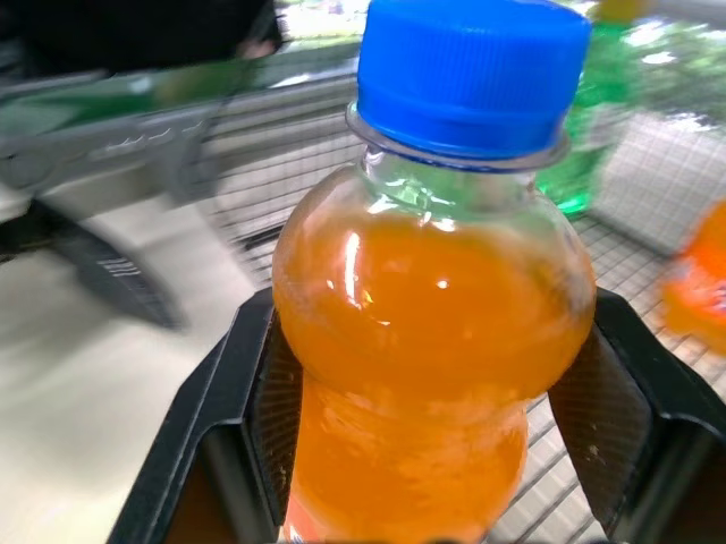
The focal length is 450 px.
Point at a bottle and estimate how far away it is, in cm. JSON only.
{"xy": [435, 282], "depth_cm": 6.3}
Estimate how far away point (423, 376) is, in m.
0.064
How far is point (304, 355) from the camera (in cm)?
7.1
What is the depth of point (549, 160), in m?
0.060
